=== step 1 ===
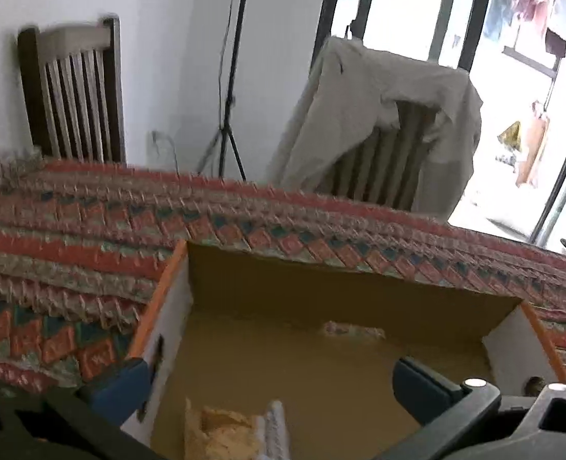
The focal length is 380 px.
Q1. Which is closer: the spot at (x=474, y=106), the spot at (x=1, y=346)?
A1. spot at (x=1, y=346)

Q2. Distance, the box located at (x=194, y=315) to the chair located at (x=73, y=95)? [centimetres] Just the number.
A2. 72.8

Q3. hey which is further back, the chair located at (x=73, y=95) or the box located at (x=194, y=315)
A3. chair

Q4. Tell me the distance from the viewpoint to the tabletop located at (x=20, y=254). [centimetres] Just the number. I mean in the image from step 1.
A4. 35.1

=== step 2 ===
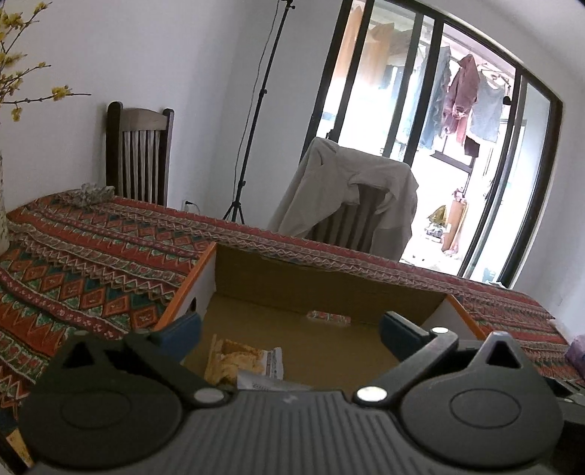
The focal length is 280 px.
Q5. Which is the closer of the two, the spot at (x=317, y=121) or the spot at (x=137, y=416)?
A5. spot at (x=137, y=416)

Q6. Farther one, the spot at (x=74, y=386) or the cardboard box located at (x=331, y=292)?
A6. cardboard box located at (x=331, y=292)

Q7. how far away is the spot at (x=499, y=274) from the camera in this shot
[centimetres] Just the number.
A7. 223.8

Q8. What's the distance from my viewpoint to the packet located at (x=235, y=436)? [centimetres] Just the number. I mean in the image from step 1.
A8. 21.0

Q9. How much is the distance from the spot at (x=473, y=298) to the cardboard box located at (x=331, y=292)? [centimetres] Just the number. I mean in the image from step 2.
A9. 41.6

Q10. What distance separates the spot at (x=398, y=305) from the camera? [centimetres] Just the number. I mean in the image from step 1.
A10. 32.9

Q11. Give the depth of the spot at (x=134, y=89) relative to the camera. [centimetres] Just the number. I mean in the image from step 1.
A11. 119.3

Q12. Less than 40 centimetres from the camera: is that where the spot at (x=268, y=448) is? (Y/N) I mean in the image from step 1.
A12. Y

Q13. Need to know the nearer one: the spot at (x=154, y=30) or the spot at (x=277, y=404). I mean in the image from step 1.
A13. spot at (x=277, y=404)

